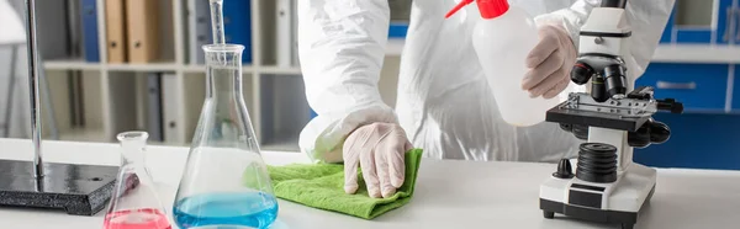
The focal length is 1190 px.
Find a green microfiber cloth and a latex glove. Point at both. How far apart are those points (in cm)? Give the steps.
Green microfiber cloth: pixel (332, 187), depth: about 169.6 cm
Latex glove: pixel (375, 159), depth: about 171.9 cm
Gap across the image: about 7.3 cm
Depth gap = 171.9 - 169.6 = 2.3 cm
Total distance = sqrt(gap across the image^2 + depth gap^2) = sqrt(7.3^2 + 2.3^2) = 7.7 cm
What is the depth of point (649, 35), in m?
2.007
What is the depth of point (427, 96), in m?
2.217
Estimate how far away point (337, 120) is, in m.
1.851
